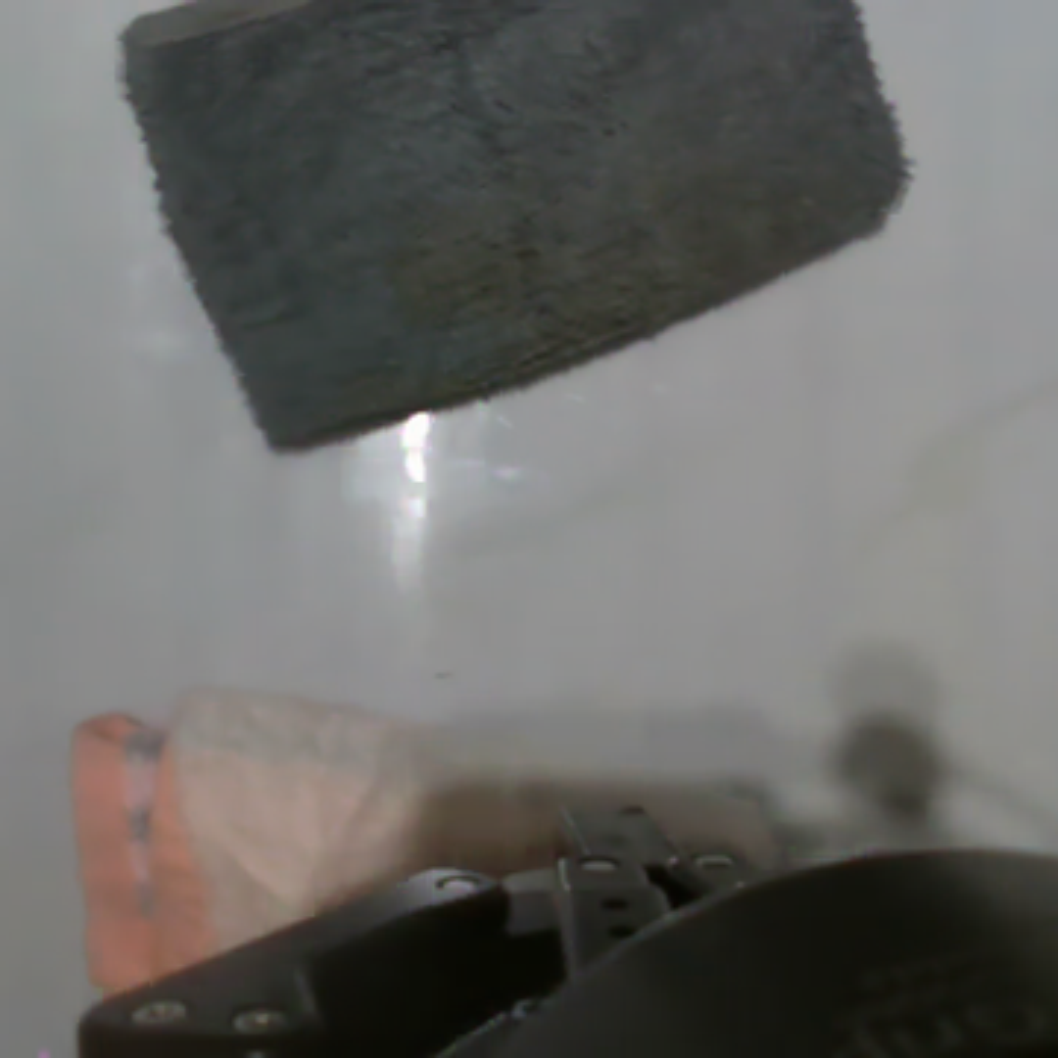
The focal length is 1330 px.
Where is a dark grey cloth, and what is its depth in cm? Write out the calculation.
Pixel: (483, 180)
Edges: (177, 246), (866, 49)
Apparent span = √((866 - 177)² + (246 - 49)²) = 717 px
True span ≈ 18.5 cm
Depth = focal length · true span / apparent span = 1330 · 18.5 / 717 = 34.3 cm
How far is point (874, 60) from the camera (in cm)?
38.3
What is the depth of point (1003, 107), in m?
0.382
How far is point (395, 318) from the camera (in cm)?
35.4
